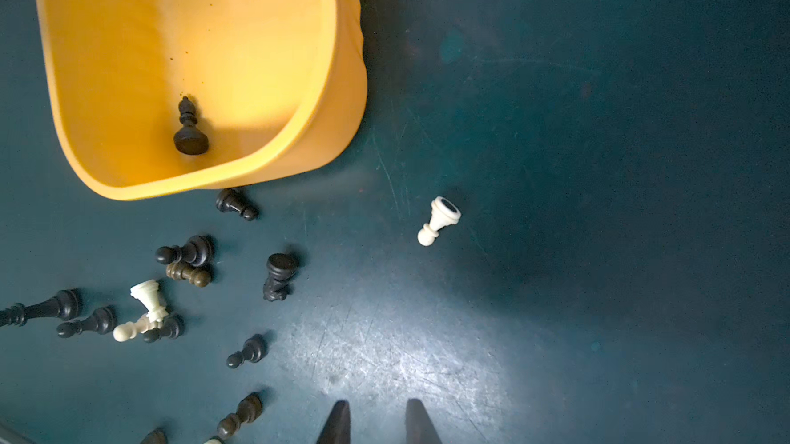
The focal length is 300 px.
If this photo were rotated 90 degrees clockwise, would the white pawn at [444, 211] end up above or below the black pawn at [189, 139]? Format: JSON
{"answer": "below"}
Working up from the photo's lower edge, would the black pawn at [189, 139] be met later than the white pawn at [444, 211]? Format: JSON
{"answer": "yes"}
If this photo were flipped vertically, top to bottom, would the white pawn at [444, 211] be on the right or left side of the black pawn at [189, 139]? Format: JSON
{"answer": "right"}
